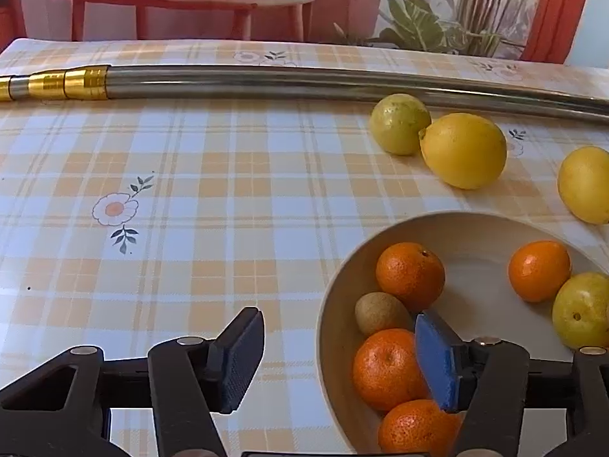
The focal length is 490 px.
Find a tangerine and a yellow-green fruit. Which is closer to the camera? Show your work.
Tangerine: at (408, 270), depth ~ 24.5 cm
Yellow-green fruit: at (462, 148), depth ~ 32.3 cm
Compare the depths: 24.5 < 32.3
Answer: tangerine
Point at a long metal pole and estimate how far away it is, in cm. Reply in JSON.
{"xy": [99, 81], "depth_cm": 36.8}
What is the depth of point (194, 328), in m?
0.240
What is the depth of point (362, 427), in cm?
19.2
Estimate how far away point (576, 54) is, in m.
0.846
